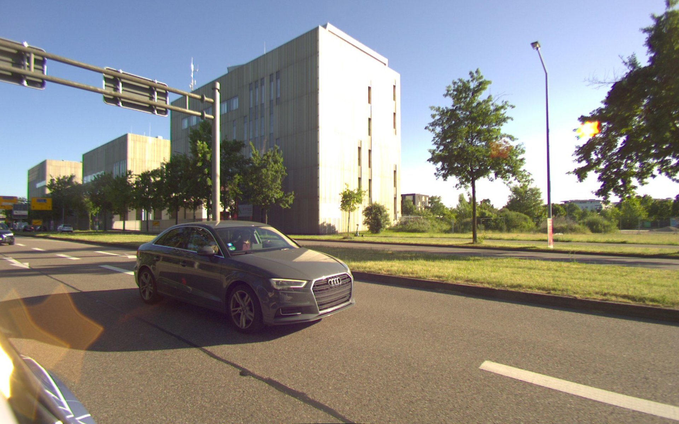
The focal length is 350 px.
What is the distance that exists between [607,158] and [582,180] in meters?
1.52

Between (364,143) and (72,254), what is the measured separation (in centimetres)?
3649

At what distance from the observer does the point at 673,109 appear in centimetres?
1442

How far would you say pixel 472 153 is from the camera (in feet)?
64.3

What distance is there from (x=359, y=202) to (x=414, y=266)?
19.4 metres

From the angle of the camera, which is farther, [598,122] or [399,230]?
[399,230]

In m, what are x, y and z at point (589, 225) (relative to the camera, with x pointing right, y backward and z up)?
(36.41, -50.29, -2.06)

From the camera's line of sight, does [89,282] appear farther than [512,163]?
No

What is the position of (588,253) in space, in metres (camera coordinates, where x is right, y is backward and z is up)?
(12.10, -16.76, -1.97)

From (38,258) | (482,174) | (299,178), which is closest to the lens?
(38,258)

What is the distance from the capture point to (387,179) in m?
50.8

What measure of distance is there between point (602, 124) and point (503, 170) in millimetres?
5080

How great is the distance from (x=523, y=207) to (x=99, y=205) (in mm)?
87902

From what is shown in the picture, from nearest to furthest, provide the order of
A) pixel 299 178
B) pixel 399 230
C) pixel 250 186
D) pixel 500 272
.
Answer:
1. pixel 500 272
2. pixel 250 186
3. pixel 299 178
4. pixel 399 230

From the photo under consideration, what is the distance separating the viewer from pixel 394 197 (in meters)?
52.0

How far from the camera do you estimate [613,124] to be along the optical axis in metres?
18.1

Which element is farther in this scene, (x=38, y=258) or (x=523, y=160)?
(x=523, y=160)

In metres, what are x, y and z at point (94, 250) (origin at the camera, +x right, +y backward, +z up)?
(-12.10, -17.82, -1.96)

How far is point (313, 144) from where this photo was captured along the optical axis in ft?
134

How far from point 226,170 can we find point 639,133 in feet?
117

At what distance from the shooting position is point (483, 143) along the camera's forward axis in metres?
22.1

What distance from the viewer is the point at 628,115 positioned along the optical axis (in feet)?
53.4

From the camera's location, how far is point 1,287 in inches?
315
